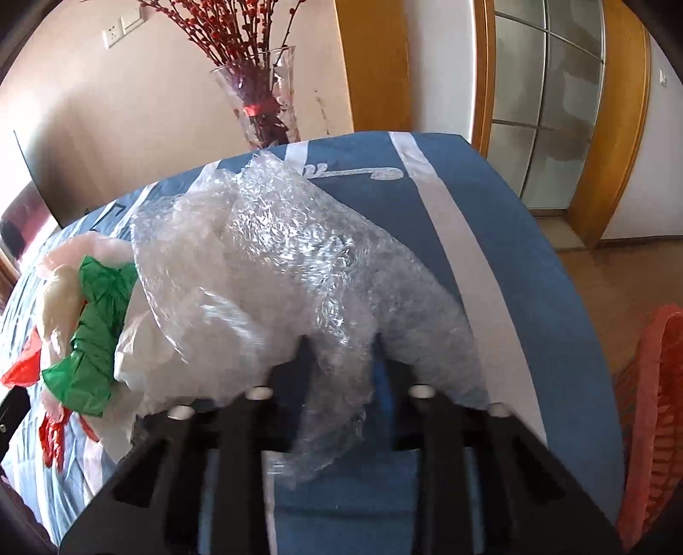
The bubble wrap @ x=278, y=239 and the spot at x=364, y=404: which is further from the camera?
bubble wrap @ x=278, y=239

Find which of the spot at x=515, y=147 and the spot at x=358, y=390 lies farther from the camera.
spot at x=515, y=147

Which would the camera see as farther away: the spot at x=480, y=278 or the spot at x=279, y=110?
spot at x=279, y=110

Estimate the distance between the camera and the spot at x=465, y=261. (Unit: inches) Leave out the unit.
6.2

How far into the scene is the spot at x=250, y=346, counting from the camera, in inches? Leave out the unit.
4.6

